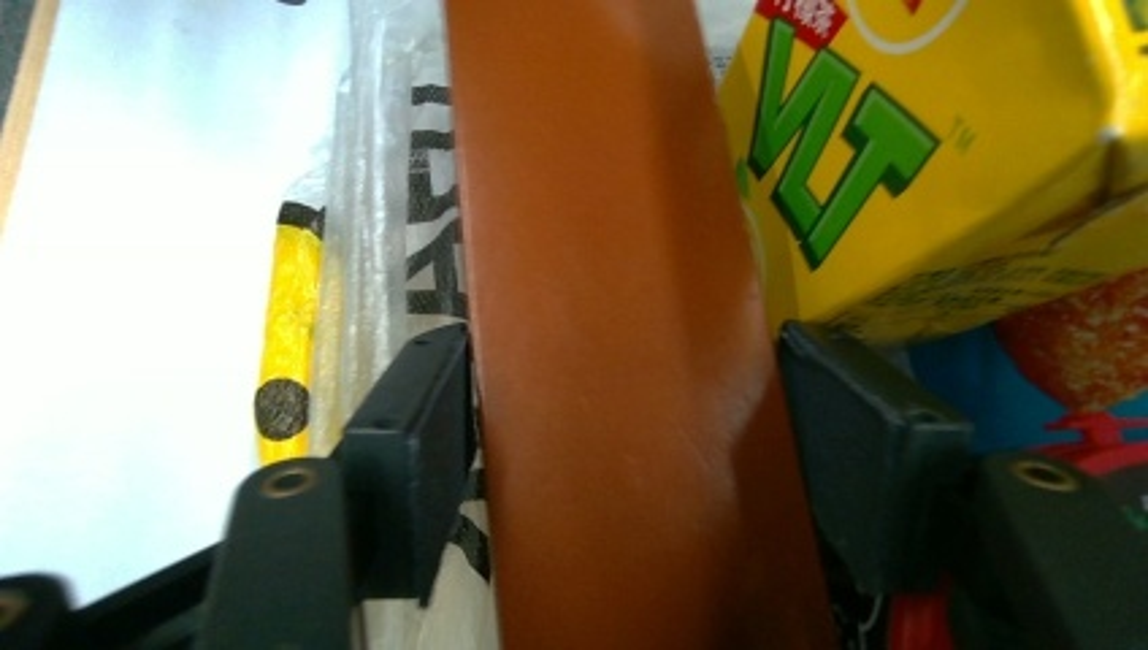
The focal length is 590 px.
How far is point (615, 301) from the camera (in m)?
0.085
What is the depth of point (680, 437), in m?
0.081
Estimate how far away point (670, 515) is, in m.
0.078
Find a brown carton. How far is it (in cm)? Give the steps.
Position in the image: (607, 339)
Edges: (475, 340), (761, 313)
Apparent span = √((761 − 475)² + (340 − 313)²) = 287 px
Actual span ≈ 4.1 cm
Distance = focal length × actual span ÷ apparent span = 590 × 4.1 ÷ 287 = 8.4 cm
